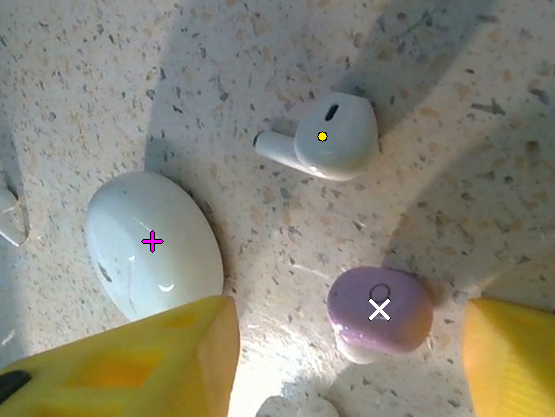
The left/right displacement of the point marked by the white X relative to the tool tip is 0.5 cm to the right.
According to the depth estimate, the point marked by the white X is 8.9 cm from the camera.
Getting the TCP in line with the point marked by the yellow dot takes 0.5 cm to the left and 3.5 cm up.
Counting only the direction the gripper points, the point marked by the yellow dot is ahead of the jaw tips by 1.0 cm.
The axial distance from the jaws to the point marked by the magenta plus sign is 3.0 cm.
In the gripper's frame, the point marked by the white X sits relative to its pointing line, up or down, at 0.5 cm up.
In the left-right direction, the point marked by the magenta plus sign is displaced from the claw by 5.1 cm to the left.
